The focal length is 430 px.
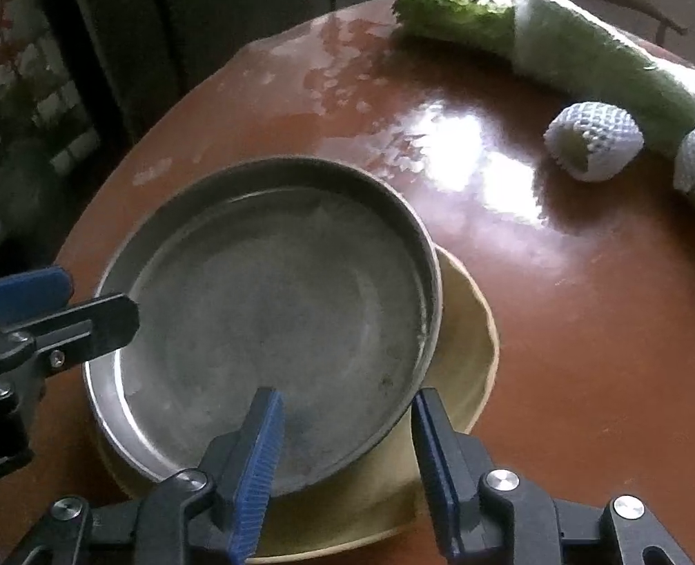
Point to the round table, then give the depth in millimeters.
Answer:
(635, 368), 176 millimeters

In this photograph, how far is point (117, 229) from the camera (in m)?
0.239

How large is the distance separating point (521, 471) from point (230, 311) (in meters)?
0.137

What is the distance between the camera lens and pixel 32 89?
115.4cm

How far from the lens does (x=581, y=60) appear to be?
0.864ft

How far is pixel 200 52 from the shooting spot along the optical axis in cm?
93.9

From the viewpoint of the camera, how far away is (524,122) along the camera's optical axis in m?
0.290

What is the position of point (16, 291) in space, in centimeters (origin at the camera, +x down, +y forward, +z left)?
(0.3, 13.1, 13.1)

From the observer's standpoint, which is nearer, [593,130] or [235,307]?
[235,307]

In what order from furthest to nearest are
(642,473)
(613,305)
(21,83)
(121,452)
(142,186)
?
(21,83)
(142,186)
(613,305)
(642,473)
(121,452)

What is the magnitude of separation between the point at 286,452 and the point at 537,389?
0.378ft

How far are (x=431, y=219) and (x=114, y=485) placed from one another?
0.212m

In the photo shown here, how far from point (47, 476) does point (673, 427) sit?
1.010ft

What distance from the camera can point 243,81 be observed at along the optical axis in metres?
0.335

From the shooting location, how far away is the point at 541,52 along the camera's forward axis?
0.926 ft

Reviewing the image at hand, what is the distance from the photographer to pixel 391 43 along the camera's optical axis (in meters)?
0.372

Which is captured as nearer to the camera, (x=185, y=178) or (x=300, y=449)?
(x=300, y=449)

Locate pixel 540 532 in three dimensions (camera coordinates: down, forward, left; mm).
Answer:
(45, 61, -35)
